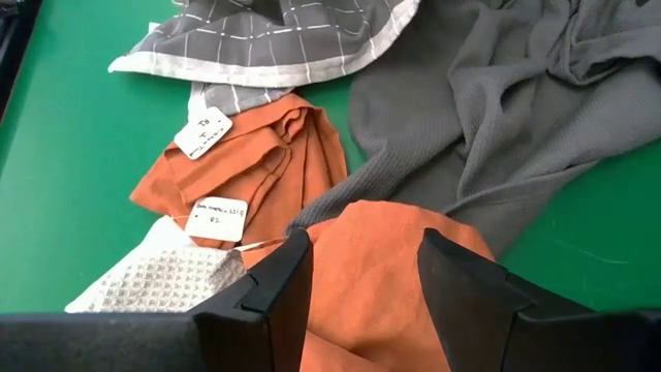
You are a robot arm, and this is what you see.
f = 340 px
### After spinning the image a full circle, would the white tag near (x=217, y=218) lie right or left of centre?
left

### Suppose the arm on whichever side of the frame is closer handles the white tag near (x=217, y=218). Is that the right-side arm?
no

